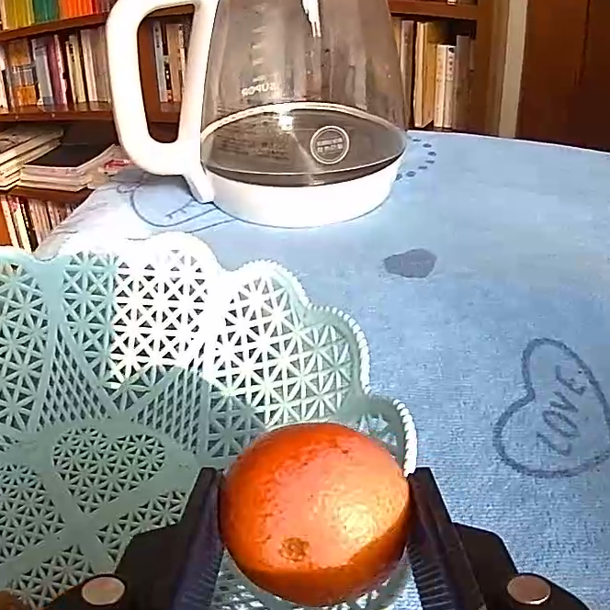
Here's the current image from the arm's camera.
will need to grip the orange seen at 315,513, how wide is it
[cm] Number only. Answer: 3.7
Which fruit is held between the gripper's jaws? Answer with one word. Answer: Orange
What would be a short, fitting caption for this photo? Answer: Gripper holding fruit over a basket
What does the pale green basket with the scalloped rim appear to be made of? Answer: Molded plastic
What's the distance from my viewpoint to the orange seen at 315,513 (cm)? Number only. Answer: 10.0
